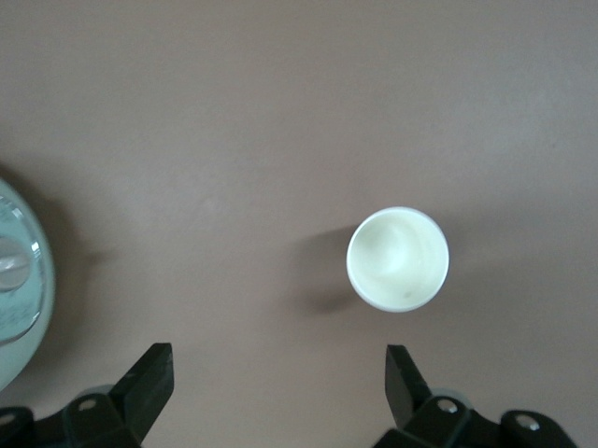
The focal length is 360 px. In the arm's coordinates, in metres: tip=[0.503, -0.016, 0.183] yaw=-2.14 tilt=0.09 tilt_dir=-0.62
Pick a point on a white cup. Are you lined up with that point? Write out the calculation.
White cup: pixel (397, 252)
Going straight down, the gripper lands at: (291, 291)
Error right in the picture ≈ 0.104 m
Error up in the picture ≈ 0.036 m
Picture right, in the arm's axes = (cos(yaw), sin(yaw)) = (cos(-2.14), sin(-2.14)) = (-0.539, -0.842)
Picture up, in the arm's axes = (-sin(yaw), cos(yaw)) = (0.842, -0.539)
Move = error right × picture right + error up × picture up = 0.104 × (-0.539, -0.842) + 0.036 × (0.842, -0.539) = (-0.026, -0.107) m
Target = tip + move = (0.503, -0.016) + (-0.026, -0.107) = (0.477, -0.123) m
Distance to move = √((-0.026)² + (-0.107)²) = 0.110 m
Lined up (within 0.02 m)? 0.110 ≥ 0.02, so no
